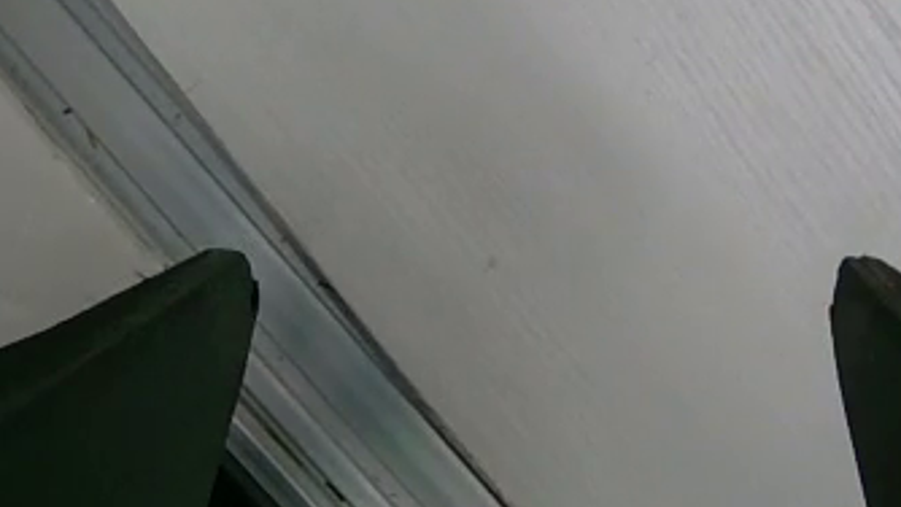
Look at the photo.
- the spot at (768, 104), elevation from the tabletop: 0 centimeters
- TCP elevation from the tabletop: 20 centimeters
